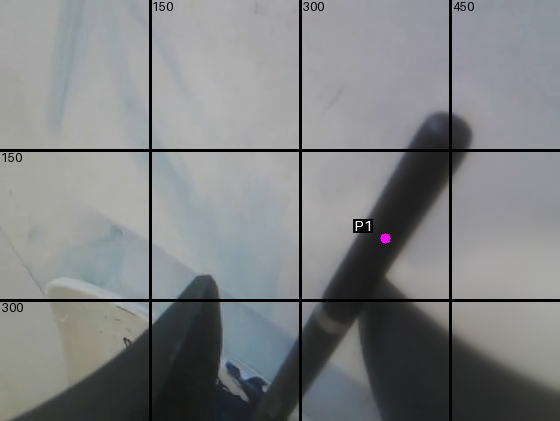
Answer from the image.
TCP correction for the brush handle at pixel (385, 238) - 0.7 in to the right, then 1.5 in up.
